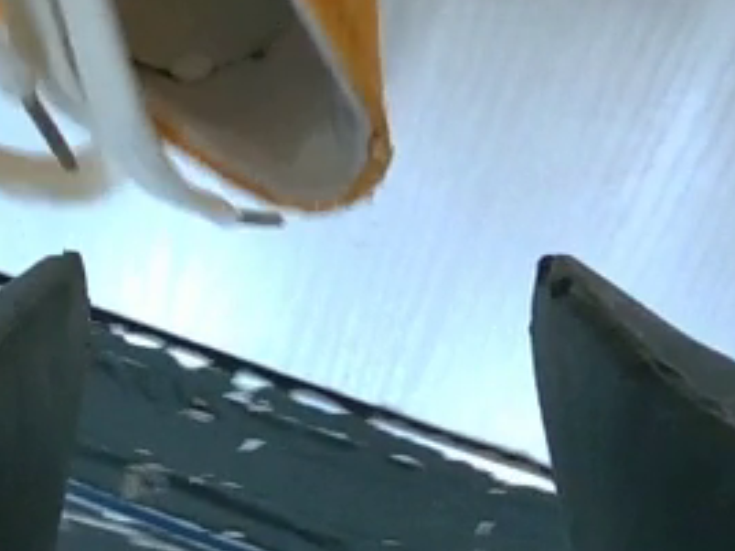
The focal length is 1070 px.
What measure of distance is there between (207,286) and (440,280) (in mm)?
57

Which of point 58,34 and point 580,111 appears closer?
point 58,34

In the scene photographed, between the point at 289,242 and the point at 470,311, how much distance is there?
0.143 feet

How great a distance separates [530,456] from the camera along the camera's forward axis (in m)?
0.263

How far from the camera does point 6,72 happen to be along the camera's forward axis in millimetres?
140

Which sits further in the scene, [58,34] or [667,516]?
[58,34]

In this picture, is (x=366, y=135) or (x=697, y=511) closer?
(x=697, y=511)

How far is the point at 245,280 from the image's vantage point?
25.4 cm

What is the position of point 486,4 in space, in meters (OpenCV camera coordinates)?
(0.023, -0.053, 0.204)

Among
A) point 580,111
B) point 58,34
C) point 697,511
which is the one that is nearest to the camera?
point 697,511

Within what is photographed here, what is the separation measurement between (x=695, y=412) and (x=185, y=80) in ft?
0.288

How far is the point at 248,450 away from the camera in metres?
0.281

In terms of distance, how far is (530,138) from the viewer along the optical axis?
21.8 cm

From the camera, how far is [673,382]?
100 millimetres

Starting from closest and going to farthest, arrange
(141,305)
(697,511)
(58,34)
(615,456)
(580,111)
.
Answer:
(697,511)
(615,456)
(58,34)
(580,111)
(141,305)

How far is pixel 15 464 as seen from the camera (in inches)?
4.51

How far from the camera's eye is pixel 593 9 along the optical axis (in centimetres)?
20.0

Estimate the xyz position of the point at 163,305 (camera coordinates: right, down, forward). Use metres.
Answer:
(-0.050, 0.007, 0.264)

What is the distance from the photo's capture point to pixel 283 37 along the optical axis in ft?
0.505

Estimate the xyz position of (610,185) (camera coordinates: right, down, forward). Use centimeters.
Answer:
(4.9, -1.9, 21.9)

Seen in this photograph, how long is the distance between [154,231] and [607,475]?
15.7 centimetres

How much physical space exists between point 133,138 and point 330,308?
115 mm

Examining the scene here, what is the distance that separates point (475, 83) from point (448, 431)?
0.091m
